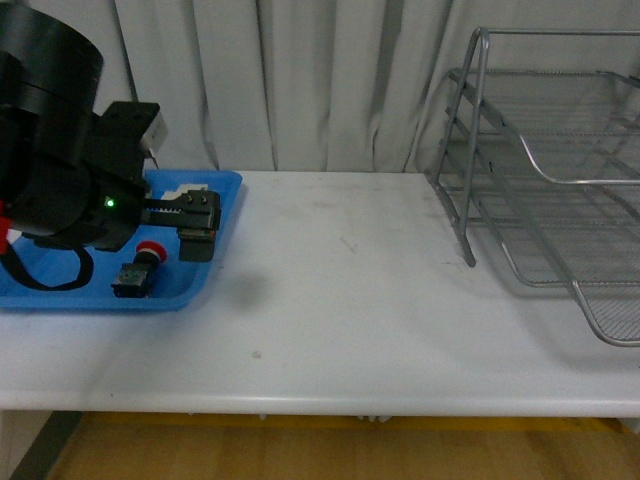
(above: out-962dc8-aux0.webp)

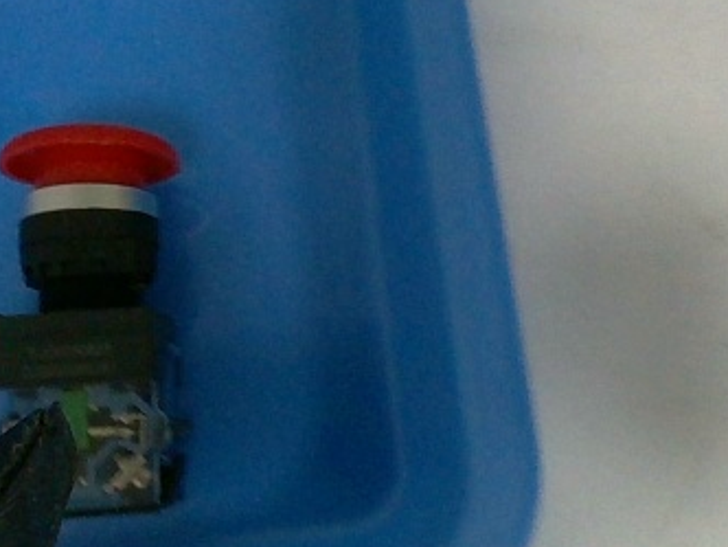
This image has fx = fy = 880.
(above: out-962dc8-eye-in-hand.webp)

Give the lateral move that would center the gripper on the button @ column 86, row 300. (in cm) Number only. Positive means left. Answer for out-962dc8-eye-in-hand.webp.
5.7
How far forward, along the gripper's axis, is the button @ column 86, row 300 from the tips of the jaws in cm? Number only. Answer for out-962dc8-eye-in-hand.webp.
6.6
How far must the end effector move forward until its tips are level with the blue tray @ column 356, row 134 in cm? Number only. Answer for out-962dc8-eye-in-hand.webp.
12.0
